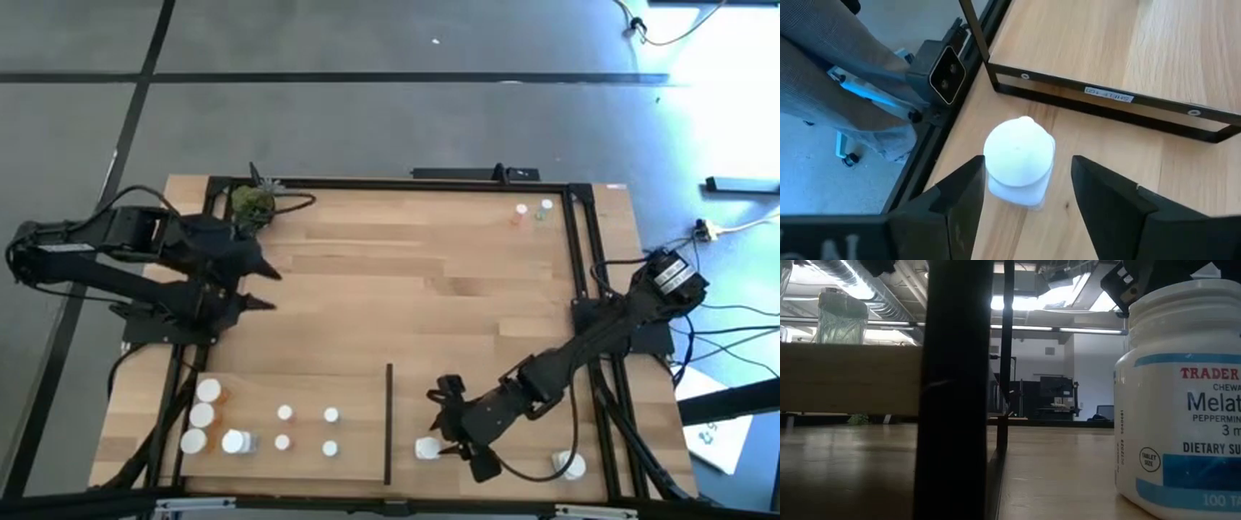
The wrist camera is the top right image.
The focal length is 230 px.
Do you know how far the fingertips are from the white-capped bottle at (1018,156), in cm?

2

